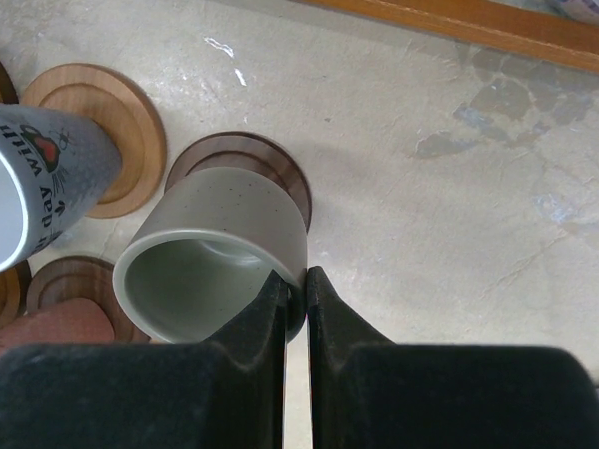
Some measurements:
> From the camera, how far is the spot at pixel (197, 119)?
227 mm
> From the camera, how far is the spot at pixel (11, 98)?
229 mm
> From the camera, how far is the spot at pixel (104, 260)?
263 mm
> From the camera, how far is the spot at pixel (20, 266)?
263 mm
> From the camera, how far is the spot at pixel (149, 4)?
211 mm
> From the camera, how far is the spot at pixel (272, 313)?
97 mm
